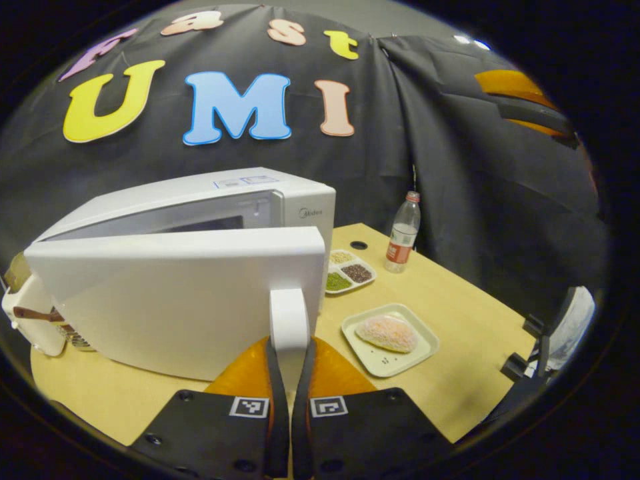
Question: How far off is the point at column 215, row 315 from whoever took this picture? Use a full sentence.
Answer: From where the picture was taken, the point at column 215, row 315 is about 12.1 centimetres away.

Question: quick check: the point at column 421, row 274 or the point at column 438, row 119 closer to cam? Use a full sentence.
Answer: Depth-wise, of the point at column 421, row 274 and the point at column 438, row 119, the nearer is the point at column 421, row 274.

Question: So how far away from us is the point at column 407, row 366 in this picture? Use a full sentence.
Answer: The point at column 407, row 366 lies at roughly 27.7 centimetres from the camera.

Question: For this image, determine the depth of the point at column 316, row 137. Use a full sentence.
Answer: In camera coordinates, the point at column 316, row 137 has a depth of 70.7 centimetres.

